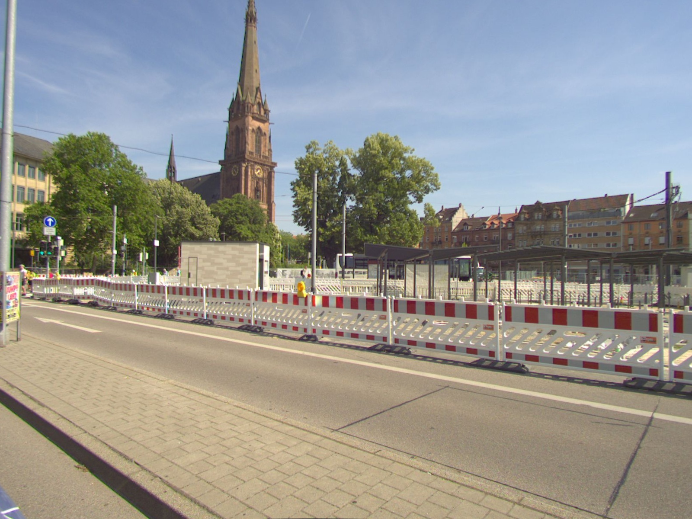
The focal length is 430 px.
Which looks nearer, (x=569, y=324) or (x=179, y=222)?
(x=569, y=324)

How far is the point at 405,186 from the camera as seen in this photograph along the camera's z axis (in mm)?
57846

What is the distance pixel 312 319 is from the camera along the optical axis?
1410 cm

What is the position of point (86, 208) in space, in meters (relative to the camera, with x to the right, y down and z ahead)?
(-34.43, -6.57, 55.09)

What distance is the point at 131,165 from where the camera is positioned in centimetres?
6136

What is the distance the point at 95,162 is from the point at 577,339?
63.8 metres

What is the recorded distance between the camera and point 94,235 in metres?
61.1

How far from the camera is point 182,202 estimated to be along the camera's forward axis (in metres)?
68.8

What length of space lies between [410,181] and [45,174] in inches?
2015

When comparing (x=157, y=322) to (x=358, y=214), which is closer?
(x=157, y=322)

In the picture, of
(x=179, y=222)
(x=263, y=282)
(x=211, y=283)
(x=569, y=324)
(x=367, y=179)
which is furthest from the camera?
(x=179, y=222)

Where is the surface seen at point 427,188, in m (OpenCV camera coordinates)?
(11.06, -9.46, 59.74)

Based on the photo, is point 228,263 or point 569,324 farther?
point 228,263

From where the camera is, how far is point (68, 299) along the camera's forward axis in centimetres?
1932

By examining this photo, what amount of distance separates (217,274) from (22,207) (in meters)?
67.3

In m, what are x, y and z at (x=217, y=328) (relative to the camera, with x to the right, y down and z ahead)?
(-3.55, 1.87, 11.71)

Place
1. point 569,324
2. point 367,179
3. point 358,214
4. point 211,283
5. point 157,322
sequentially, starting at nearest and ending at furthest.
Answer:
point 569,324 → point 157,322 → point 211,283 → point 358,214 → point 367,179

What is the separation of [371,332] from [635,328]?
606 centimetres

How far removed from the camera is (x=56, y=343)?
7479mm

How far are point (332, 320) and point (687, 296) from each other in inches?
789

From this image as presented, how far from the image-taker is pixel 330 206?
59892 mm

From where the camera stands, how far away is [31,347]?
690 cm

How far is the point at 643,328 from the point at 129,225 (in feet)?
209
